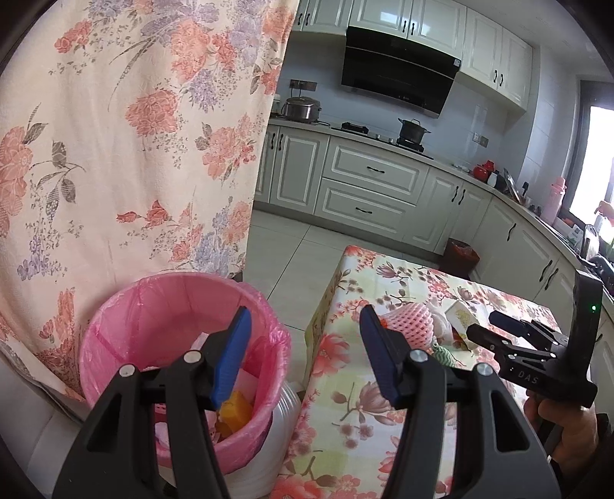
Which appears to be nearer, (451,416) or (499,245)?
(451,416)

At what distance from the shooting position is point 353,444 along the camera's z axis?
207mm

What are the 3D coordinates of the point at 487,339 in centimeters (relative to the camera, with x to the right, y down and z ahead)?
(17.4, 8.3, 16.5)

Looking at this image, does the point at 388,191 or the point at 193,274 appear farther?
the point at 388,191

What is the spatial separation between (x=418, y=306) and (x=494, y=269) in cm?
141.4

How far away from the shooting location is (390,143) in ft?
4.821

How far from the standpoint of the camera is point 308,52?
5.312 feet

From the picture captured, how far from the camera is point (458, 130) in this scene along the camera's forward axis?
161.9 centimetres

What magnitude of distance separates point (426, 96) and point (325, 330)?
2.049m

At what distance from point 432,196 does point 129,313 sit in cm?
180.4

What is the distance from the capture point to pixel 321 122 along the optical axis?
1.776 meters

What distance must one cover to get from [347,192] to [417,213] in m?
0.560

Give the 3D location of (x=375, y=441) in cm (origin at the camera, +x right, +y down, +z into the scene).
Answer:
(8.5, 22.9, 21.0)

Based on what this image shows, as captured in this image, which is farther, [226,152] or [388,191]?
[388,191]

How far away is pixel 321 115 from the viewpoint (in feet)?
6.265

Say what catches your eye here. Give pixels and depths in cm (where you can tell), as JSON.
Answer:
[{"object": "pink foam fruit net", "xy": [408, 321]}, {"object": "white carton", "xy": [458, 315], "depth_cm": 38.2}, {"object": "floral curtain", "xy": [134, 134], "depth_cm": 22.0}, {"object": "floral-cloth table", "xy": [345, 403], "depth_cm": 25.3}, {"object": "pink bag", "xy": [180, 338], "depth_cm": 33.1}]

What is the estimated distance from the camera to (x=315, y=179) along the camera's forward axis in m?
1.712

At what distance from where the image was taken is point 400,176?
1.531m
